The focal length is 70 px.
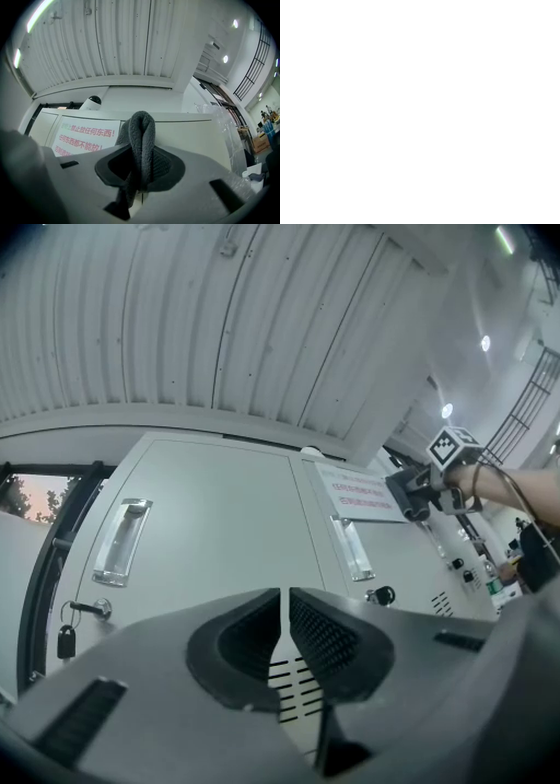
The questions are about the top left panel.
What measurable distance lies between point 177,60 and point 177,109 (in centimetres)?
77.7

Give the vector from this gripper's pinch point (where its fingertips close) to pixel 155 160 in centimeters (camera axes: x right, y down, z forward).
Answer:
(2.7, 1.7, -2.9)

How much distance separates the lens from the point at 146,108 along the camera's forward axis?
819 millimetres

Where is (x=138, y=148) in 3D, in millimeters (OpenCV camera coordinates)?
(-2, 53, 85)

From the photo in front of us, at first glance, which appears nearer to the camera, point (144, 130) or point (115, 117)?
point (144, 130)

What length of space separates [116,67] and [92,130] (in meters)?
1.19

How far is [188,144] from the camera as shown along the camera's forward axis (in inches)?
5.20

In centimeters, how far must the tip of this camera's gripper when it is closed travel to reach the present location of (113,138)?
6.1

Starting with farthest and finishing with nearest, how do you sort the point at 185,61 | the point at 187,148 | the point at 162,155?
the point at 185,61
the point at 187,148
the point at 162,155

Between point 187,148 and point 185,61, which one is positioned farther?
point 185,61

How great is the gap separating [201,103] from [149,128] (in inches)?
54.12

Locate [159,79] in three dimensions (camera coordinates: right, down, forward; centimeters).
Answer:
(33.6, -53.6, 107.3)

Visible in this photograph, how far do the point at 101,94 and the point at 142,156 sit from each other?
1058 millimetres

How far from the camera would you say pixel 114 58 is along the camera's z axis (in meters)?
0.86

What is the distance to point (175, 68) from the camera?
3.037ft

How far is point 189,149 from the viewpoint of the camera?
0.12m

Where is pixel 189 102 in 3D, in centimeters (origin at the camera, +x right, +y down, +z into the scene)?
(79.6, -12.8, 93.0)

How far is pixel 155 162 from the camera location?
7.7cm

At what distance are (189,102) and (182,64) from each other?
0.59m

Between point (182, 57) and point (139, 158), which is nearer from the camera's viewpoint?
point (139, 158)

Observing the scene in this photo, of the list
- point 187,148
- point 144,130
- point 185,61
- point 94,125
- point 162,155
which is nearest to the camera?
point 162,155

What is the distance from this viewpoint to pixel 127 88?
1.06 m

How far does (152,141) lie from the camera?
86 mm

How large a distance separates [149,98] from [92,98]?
767 millimetres

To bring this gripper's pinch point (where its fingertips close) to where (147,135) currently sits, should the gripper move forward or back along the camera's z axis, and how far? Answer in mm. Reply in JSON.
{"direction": "back", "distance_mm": 20}

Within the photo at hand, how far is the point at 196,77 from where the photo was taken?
106.66 inches

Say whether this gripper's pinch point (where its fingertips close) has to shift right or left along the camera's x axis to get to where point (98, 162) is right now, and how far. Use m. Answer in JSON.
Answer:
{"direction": "left", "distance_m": 0.033}
